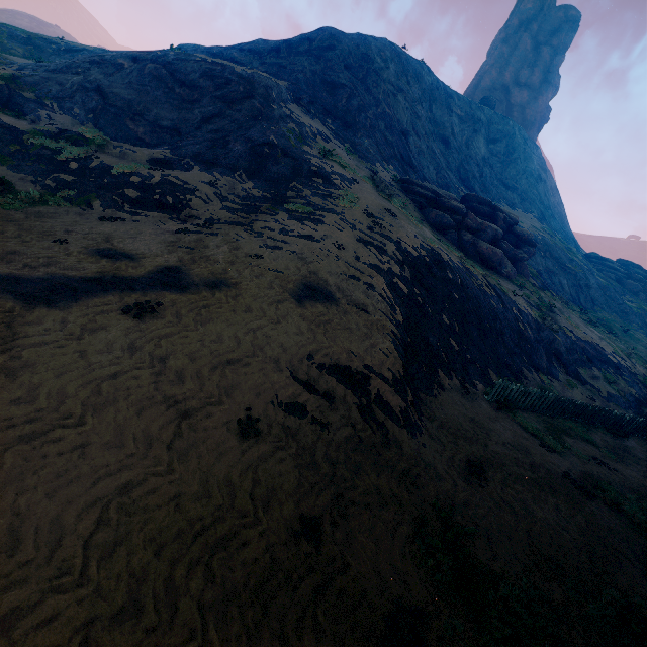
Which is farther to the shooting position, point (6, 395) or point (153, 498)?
point (6, 395)

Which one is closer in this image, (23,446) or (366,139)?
(23,446)

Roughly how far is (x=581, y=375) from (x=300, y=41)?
39830mm

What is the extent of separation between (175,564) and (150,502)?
2.60 feet

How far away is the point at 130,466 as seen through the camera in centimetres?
434

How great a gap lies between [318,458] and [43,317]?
5734mm

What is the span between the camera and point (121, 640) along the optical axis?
9.95 feet

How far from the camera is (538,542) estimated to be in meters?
6.52

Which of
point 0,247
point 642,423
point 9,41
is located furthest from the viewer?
point 9,41

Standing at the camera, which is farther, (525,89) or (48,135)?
(525,89)

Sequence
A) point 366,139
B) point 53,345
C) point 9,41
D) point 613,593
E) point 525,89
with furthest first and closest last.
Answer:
point 525,89 → point 9,41 → point 366,139 → point 613,593 → point 53,345

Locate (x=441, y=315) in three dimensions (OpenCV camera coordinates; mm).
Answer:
(5085, -327, 13969)

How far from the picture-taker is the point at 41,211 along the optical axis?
11.2m

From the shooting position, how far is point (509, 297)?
68.8ft

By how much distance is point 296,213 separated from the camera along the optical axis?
14.5 m

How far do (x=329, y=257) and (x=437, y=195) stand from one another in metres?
19.1

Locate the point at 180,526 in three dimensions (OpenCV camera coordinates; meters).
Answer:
(-1.79, 2.54, 4.05)

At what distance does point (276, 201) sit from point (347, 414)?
39.2 ft

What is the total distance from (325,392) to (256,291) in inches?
142

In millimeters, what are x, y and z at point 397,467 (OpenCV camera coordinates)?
(1536, 2978, 6688)

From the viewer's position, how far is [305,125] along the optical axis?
23000mm

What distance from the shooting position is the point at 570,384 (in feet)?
62.1

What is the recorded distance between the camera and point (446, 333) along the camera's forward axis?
13516 mm
